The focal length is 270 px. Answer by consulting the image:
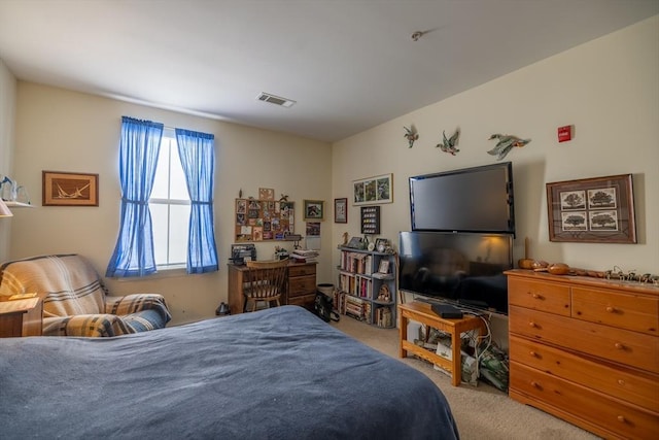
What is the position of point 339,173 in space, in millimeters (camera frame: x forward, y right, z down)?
(4648, 166, -786)

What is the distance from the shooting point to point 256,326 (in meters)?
1.82

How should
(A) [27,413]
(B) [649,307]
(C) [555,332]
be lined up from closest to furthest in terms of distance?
1. (A) [27,413]
2. (B) [649,307]
3. (C) [555,332]

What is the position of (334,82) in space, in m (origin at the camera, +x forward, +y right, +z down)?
(2.71, 0.05, -1.36)

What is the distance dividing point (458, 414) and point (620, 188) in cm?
197

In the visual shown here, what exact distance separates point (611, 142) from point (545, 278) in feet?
3.65

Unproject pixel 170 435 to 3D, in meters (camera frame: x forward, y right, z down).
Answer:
(0.87, -0.51, 0.68)

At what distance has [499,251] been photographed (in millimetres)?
2357

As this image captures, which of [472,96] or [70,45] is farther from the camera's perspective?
[472,96]

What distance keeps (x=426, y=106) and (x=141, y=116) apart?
3376 mm

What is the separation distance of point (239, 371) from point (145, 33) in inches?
94.1

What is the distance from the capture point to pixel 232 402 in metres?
1.04

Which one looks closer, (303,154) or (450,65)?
(450,65)

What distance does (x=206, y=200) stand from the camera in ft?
11.7

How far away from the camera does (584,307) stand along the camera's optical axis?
71.1 inches

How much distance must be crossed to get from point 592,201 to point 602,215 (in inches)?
4.8

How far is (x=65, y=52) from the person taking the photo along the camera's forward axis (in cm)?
223

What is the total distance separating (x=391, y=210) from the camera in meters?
3.71

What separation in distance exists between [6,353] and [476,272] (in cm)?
306

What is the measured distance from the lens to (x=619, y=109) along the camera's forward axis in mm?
1974

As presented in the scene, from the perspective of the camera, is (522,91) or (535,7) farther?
(522,91)

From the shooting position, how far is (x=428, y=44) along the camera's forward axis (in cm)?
214

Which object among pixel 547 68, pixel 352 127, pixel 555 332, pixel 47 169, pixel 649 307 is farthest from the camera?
pixel 352 127
